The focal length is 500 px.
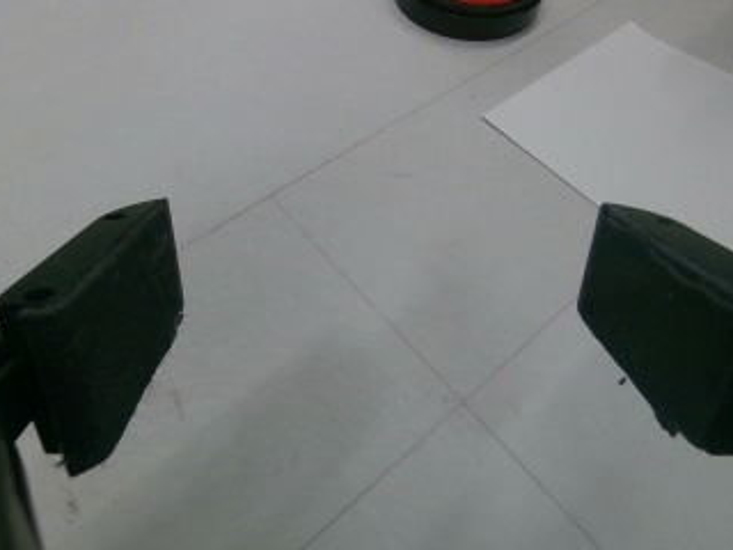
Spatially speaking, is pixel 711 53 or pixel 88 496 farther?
pixel 711 53

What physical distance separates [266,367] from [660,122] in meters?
0.18

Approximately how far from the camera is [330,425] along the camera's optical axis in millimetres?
132

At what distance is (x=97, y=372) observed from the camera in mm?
69

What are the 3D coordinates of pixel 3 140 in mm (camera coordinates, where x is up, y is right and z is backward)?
(48, -130, -173)

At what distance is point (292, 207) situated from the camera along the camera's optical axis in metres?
0.17

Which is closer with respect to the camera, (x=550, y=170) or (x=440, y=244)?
(x=440, y=244)

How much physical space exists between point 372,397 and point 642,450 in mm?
74

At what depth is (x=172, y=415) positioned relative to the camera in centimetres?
13.0

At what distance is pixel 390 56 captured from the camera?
0.21 m

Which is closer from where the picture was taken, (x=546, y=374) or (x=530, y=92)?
(x=546, y=374)

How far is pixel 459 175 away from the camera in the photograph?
0.593ft

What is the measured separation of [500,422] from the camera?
0.14 metres

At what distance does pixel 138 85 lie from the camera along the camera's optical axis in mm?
192

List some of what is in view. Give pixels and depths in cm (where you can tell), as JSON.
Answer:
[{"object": "disc", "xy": [470, 12]}, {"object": "paper", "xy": [690, 138], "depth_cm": 19.8}]

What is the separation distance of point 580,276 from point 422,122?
3.22 inches

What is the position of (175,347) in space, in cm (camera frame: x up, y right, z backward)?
(-2.0, -5.4, -13.9)

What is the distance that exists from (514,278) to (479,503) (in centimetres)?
6.9
